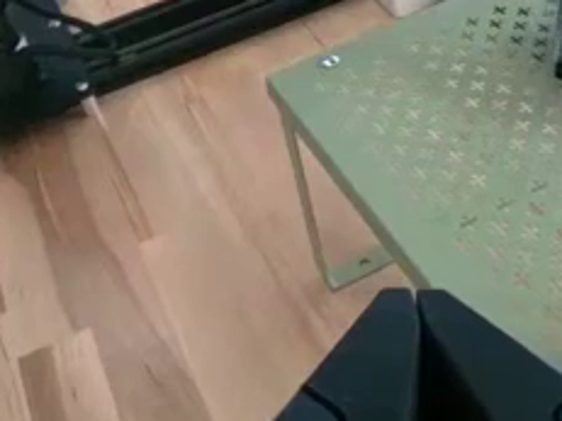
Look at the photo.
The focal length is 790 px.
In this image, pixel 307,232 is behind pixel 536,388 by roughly 0.39 m.
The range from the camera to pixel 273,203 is 0.52 m.
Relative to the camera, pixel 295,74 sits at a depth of 0.37 m.
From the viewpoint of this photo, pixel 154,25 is 0.68 m away.
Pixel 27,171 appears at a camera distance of 0.60 m.
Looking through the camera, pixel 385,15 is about 0.65 m away.
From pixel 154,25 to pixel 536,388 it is 0.65 m.
